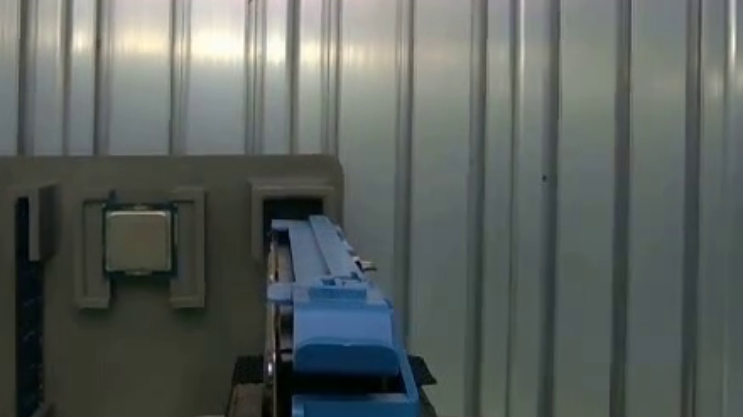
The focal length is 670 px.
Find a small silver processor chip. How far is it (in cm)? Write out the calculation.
Position in the image: (137, 240)
Edge pixels: (105, 240), (173, 240)
Apparent size = 173 − 105 = 68 px
Real size ≈ 3.3 cm
Depth = focal length × real size / apparent size = 670 × 3.3 / 68 = 32.5 cm
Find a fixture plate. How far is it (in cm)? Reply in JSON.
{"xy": [0, 306], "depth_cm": 34.0}
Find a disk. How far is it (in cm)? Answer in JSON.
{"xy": [328, 306], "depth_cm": 13.2}
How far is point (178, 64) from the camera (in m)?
0.357
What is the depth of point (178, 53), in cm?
35.7
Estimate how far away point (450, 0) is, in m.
0.361
